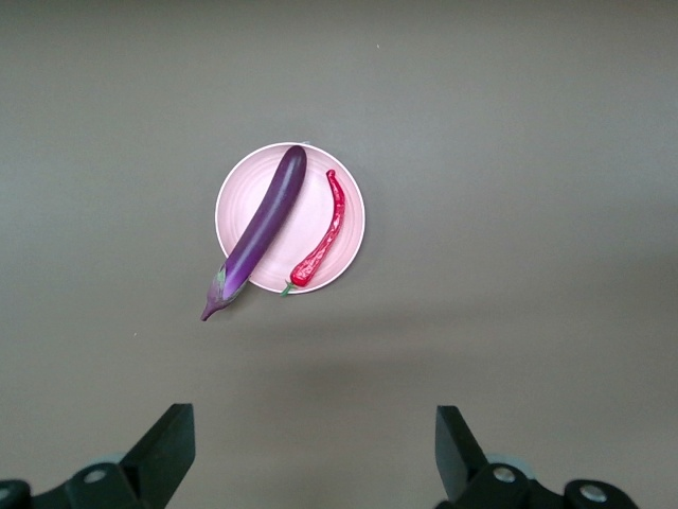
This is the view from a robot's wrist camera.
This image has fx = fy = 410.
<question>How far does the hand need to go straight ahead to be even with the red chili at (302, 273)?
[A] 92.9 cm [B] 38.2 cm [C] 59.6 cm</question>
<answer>[B]</answer>
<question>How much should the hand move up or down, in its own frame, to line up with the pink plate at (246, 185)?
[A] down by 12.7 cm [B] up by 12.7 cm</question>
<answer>[B]</answer>
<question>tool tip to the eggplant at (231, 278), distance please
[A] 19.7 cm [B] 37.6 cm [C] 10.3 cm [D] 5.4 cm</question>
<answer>[B]</answer>
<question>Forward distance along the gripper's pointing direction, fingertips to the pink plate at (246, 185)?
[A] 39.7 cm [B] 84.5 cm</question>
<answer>[A]</answer>
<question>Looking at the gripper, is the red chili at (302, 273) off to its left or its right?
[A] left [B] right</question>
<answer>[A]</answer>
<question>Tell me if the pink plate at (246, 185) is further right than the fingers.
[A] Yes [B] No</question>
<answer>[B]</answer>
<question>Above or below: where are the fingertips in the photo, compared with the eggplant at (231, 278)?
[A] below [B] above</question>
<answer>[A]</answer>
